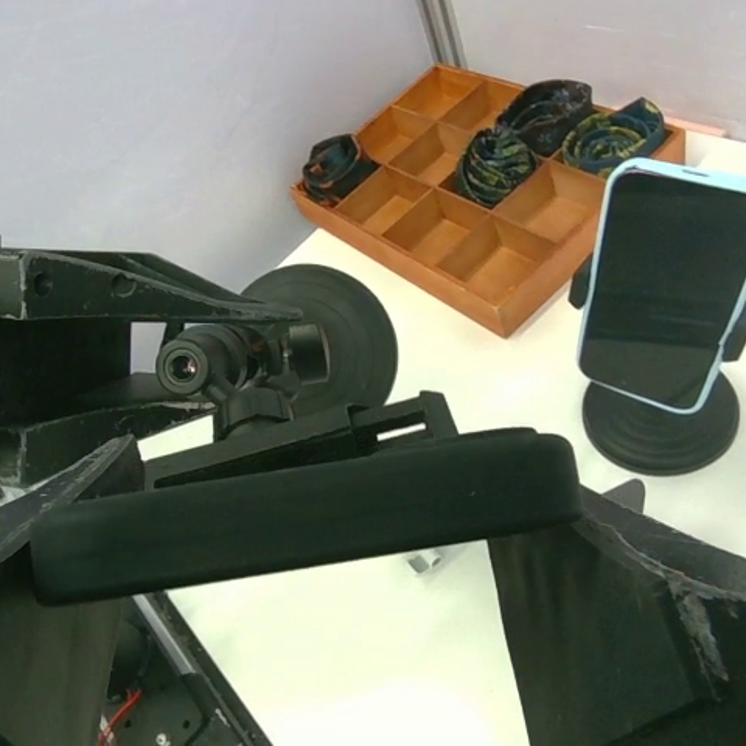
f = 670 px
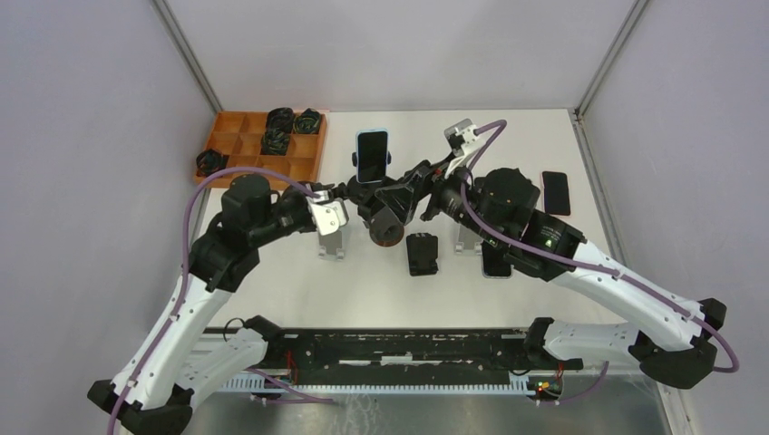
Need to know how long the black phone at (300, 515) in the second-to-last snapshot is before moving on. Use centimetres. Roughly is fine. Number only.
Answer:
7
